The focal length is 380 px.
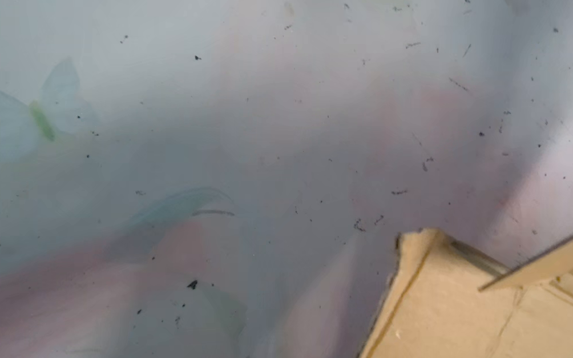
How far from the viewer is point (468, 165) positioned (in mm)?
221

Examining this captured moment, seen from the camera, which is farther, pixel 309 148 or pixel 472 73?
pixel 472 73

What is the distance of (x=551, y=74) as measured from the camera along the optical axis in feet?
0.828

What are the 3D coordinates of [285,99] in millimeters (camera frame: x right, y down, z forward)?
(1, -37, 205)

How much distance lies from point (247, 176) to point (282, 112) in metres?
0.036

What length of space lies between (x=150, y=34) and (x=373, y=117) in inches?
4.64

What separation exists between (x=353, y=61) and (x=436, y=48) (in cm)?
5.9

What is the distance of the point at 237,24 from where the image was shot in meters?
0.208

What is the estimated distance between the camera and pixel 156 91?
0.628 feet

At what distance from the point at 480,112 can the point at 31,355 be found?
25.4cm

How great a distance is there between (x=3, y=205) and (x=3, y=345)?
0.051 m

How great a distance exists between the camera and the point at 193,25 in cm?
20.2

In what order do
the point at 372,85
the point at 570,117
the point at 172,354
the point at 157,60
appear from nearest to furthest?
the point at 172,354 → the point at 157,60 → the point at 372,85 → the point at 570,117

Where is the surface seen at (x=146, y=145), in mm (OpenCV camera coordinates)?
(-62, -13, 185)

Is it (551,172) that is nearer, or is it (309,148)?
(309,148)

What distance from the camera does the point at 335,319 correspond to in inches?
7.29

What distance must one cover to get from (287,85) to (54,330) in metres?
0.144

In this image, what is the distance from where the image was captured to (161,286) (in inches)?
6.81

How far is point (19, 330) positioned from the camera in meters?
0.160

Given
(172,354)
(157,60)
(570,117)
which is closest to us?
(172,354)

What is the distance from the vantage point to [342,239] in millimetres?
195

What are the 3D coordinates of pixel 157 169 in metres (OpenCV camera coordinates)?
(-0.057, -0.003, 0.184)

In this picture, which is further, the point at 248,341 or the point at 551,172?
the point at 551,172
